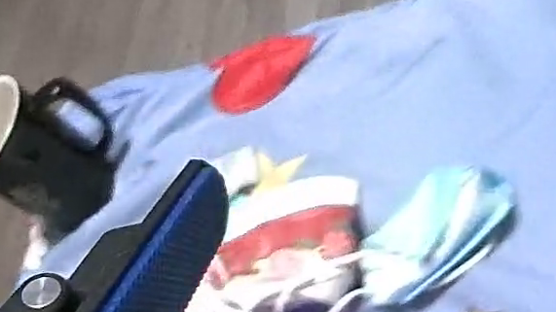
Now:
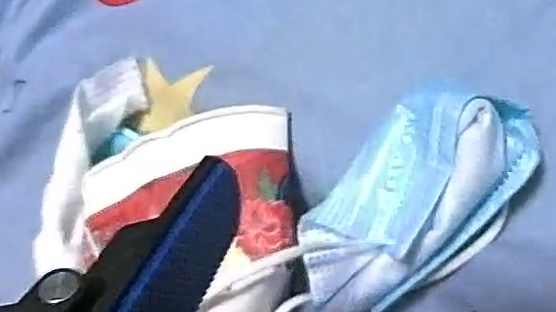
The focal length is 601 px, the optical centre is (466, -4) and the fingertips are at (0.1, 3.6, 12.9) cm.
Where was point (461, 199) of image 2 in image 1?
[461, 228]
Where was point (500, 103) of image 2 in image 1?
[490, 172]
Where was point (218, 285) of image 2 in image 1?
[302, 278]
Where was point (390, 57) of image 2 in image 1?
[425, 150]
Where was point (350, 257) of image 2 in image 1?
[390, 265]
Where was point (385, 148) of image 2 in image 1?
[415, 199]
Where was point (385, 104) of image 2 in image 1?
[419, 177]
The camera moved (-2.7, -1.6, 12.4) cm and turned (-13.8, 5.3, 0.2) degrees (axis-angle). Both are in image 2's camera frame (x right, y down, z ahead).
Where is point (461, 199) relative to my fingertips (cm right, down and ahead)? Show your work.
Same point in image 1: (461, 228)
Lens distortion: too large to triangulate
Estimated depth ≈ 16.2 cm
Right of the camera ≈ -0.1 cm
Down from the camera ≈ 5.7 cm
Offset = (right, down, depth) − fingertips = (-0.1, 5.7, 16.2) − (0.1, 3.6, 12.9) = (-0.2, 2.1, 3.3) cm
Would closing now pinch that exact spot? no
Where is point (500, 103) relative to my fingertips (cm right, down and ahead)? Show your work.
Same point in image 1: (490, 172)
Lens distortion: too large to triangulate
Estimated depth ≈ 18.0 cm
Right of the camera = (x − centre x) × depth ÷ focal length = (500 − 466) × 18.0 ÷ 601 = 1.0 cm
Down from the camera = (y − centre y) × depth ÷ focal length = (103 − (-4)) × 18.0 ÷ 601 = 3.2 cm
Offset = (right, down, depth) − fingertips = (1.0, 3.2, 18.0) − (0.1, 3.6, 12.9) = (0.9, -0.4, 5.1) cm
Would closing now pinch that exact spot? no
